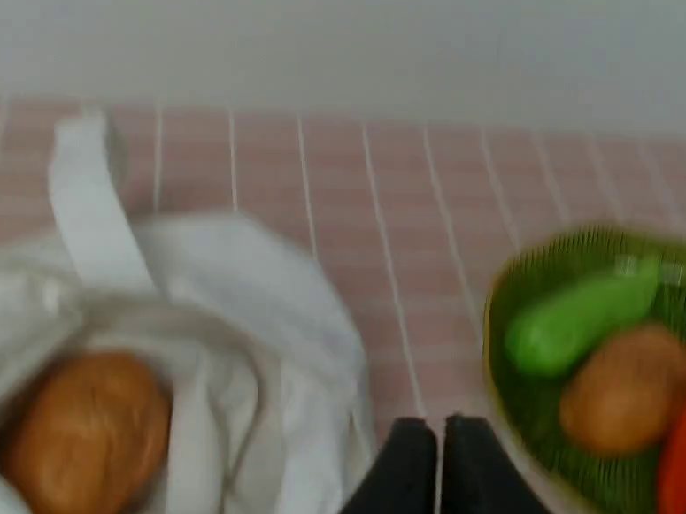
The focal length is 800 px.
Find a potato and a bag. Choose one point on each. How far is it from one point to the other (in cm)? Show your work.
Potato: pixel (624, 396), depth ≈ 41.9 cm
Bag: pixel (188, 290), depth ≈ 32.3 cm
Difference in the image plane ≈ 20.8 cm
Depth difference = 41.9 − 32.3 = 9.6 cm
Distance = √(difference in the image plane² + depth difference²) = √(20.8² + 9.6²) = 22.9 cm
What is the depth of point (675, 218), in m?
0.62
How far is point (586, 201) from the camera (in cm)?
61.0
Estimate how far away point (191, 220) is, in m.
0.37
